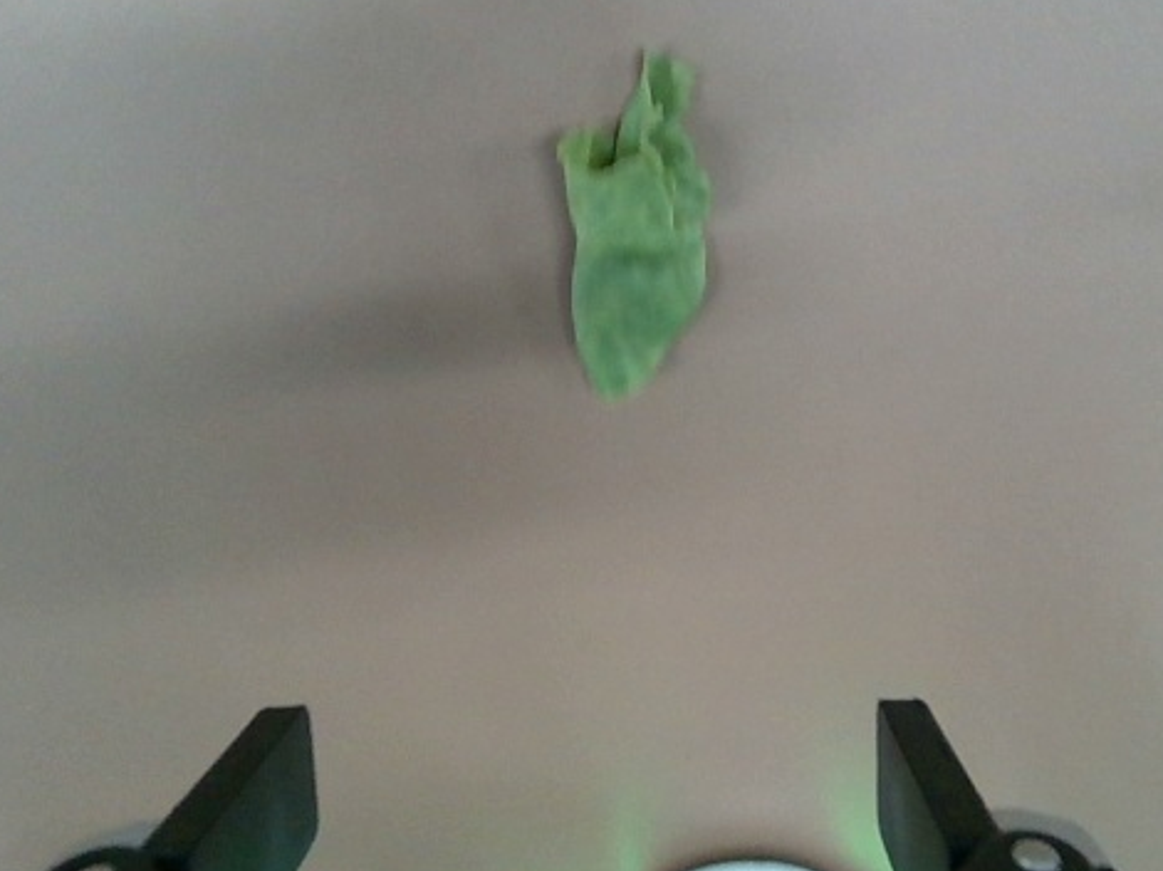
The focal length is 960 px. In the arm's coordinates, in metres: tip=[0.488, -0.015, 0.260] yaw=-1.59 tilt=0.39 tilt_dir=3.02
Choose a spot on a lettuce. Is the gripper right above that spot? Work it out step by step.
Lettuce: at (639, 248)
Going straight down, the gripper lands at: (649, 225)
Gap right in the picture ≈ -0.004 m
Gap up in the picture ≈ -0.010 m
Picture right, in the arm's axes = (cos(yaw), sin(yaw)) = (cos(-1.59), sin(-1.59)) = (-0.019, -1.000)
Picture up, in the arm's axes = (-sin(yaw), cos(yaw)) = (1.000, -0.019)
Move = gap right × picture right + gap up × picture up = -0.004 × (-0.019, -1.000) + (-0.010) × (1.000, -0.019) = (-0.010, 0.004) m
New position = tip + move = (0.488, -0.015) + (-0.010, 0.004) = (0.478, -0.011) m
Length of the move = √((-0.010)² + 0.004²) = 0.011 m
Lined up (within 0.02 m)? 0.011 < 0.02, so yes
